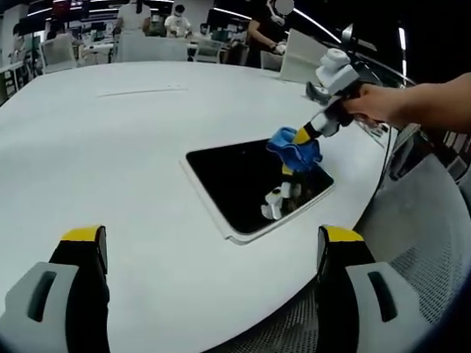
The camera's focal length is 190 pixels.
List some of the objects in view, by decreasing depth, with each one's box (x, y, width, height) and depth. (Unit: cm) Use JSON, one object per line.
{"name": "black computer monitor", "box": [211, 30, 18, 12], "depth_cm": 338.1}
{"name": "black computer monitor", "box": [91, 22, 15, 9], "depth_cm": 336.6}
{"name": "white office chair", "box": [193, 39, 29, 25], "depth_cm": 311.4}
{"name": "white office chair", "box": [260, 51, 23, 21], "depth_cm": 146.0}
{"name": "white office chair", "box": [280, 29, 47, 55], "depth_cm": 103.2}
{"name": "white office chair", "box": [116, 33, 72, 29], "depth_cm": 95.1}

